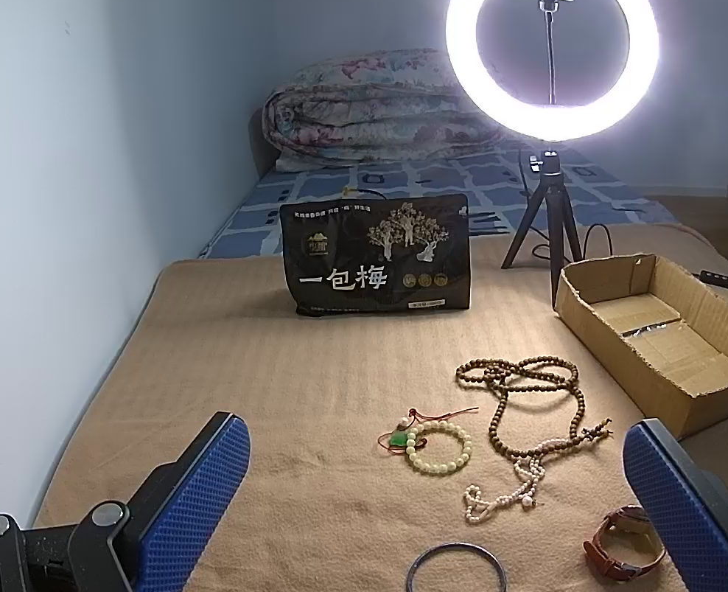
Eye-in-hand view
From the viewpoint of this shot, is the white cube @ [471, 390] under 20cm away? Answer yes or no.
I can't see the white cube here.

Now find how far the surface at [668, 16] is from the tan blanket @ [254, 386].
~209.0cm.

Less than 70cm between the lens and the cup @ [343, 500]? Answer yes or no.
I can't tell, because I don't see any cup.

